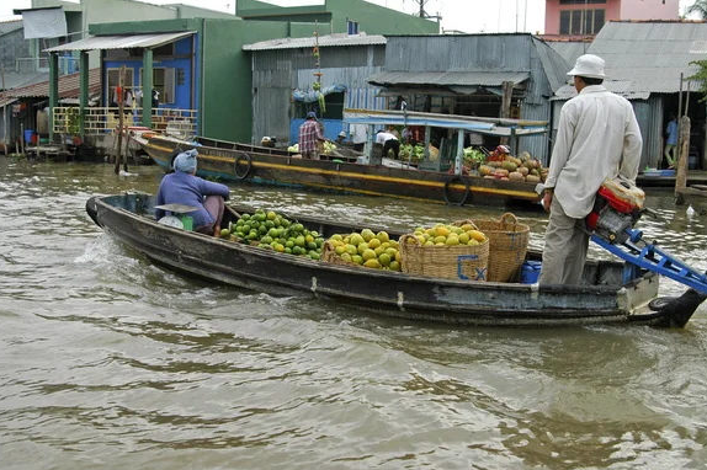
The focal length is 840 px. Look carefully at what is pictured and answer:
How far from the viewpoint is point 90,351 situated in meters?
6.53

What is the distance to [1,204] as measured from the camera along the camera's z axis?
1549 cm

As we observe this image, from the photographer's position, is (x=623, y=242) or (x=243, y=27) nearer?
(x=623, y=242)

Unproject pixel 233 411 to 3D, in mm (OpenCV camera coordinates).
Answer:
(-766, 1127, 5330)

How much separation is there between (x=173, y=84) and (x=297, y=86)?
15.9ft

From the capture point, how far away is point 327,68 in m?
25.7

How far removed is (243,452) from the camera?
4752mm

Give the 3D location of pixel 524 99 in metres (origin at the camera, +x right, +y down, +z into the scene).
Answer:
(4.41, -3.52, 21.57)

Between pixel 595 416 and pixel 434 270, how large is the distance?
7.19ft

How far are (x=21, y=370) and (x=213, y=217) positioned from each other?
3655 mm

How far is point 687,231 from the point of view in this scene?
13.8 m

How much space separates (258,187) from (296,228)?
1081 centimetres

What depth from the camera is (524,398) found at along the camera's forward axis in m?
5.67

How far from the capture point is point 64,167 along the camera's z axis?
80.8ft

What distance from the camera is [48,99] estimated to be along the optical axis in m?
31.6

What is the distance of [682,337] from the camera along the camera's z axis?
6.92 meters

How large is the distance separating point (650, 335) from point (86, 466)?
4.56m

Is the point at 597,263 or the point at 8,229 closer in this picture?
the point at 597,263

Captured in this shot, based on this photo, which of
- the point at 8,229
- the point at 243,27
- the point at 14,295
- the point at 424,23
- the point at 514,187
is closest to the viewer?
the point at 14,295

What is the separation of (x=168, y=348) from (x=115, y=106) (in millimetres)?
24971

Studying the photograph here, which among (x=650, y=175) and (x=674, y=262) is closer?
(x=674, y=262)

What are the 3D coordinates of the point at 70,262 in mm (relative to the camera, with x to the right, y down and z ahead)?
(-3367, 330, 9958)

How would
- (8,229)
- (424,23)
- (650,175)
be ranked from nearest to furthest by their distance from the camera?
(8,229), (650,175), (424,23)
